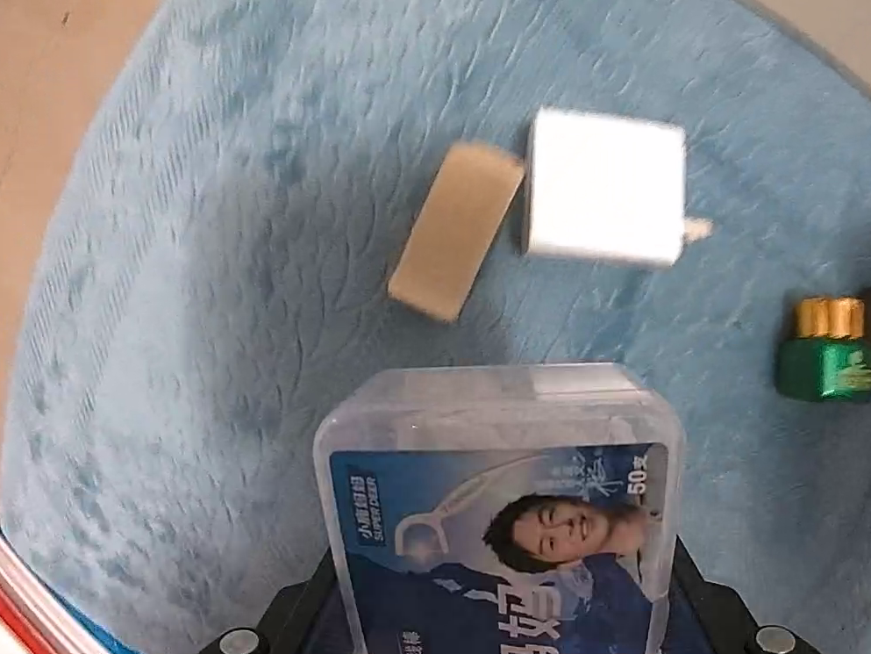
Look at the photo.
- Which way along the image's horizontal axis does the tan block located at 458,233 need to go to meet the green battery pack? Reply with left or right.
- right
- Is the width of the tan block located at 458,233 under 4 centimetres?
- yes
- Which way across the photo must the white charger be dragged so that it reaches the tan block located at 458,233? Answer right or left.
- left
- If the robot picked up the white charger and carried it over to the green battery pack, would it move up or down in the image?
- down
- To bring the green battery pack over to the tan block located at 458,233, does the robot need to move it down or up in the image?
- up
